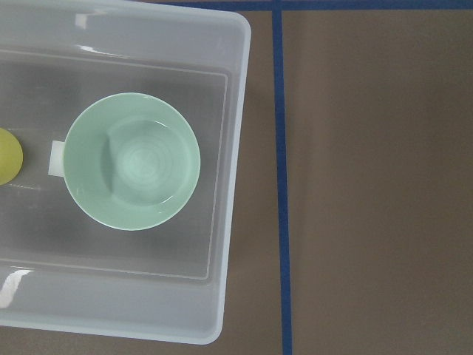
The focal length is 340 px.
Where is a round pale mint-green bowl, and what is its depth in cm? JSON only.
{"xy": [131, 158], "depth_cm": 34.4}
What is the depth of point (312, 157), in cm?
35.0
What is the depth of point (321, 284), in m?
0.351
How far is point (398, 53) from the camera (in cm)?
35.2
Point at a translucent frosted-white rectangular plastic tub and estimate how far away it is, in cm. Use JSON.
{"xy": [79, 275], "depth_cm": 34.1}
